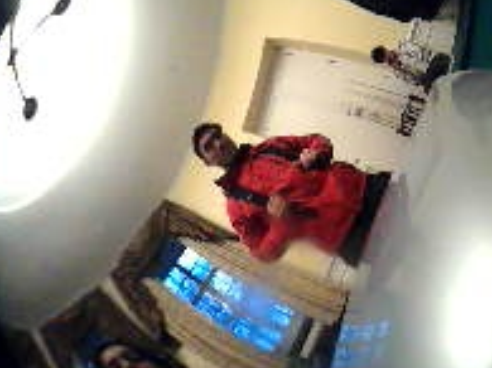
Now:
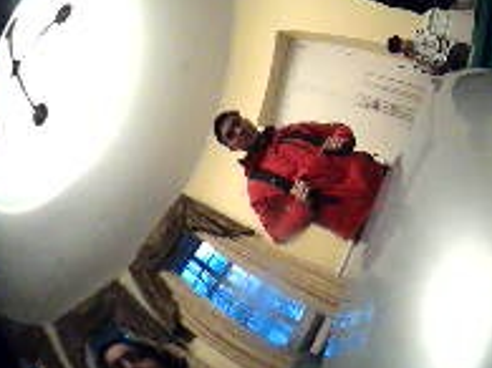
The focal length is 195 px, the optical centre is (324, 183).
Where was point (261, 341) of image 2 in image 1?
[250, 348]
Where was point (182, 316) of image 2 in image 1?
[168, 324]
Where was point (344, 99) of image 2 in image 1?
[326, 107]
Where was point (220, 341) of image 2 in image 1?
[208, 349]
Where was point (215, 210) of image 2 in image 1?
[199, 215]
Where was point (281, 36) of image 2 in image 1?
[268, 44]
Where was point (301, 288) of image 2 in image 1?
[290, 293]
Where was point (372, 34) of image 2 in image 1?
[357, 44]
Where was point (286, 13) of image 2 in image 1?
[274, 22]
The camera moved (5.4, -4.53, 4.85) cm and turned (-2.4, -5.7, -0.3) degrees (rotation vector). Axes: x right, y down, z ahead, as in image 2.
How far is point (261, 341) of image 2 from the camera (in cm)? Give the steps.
Match in image 1: (250, 348)
Lens distortion: too large to triangulate
Depth by eye ≈ 160.2 cm
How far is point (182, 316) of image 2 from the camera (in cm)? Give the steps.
Match in image 1: (168, 324)
Lens distortion: too large to triangulate
Depth by eye ≈ 161.3 cm
